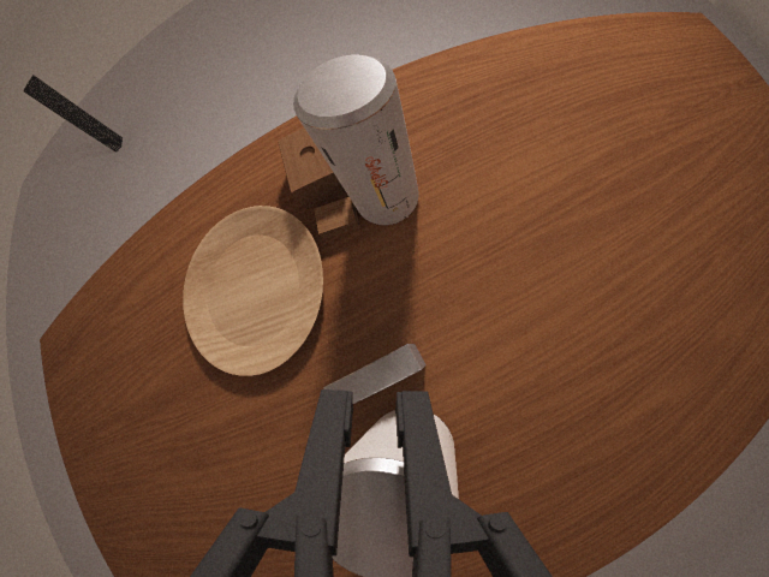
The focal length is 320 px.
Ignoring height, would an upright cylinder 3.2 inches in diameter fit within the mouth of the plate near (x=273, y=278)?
Yep.
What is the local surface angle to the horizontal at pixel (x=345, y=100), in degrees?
0°.
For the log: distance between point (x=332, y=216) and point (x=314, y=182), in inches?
1.3 inches.
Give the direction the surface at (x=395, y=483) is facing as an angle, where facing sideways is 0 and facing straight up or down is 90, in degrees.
90°.
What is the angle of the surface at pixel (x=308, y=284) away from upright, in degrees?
70°.
